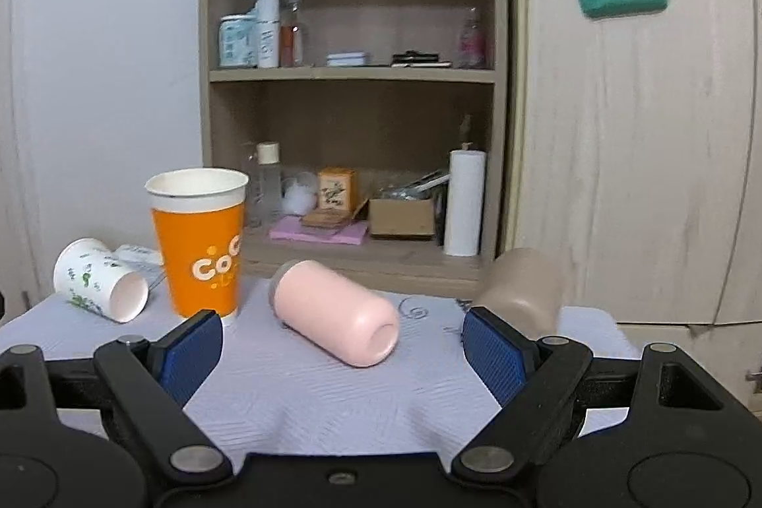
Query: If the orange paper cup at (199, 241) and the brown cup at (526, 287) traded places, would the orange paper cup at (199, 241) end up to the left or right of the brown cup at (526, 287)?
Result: right
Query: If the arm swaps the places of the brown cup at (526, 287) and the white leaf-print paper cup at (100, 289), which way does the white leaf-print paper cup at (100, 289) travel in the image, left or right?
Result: right
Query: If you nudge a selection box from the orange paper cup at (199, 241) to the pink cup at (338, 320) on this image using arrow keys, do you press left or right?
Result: right
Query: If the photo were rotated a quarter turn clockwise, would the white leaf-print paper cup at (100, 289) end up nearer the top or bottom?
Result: top
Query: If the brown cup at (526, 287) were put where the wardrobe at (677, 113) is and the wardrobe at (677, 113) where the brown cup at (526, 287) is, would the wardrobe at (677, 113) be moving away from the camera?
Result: no
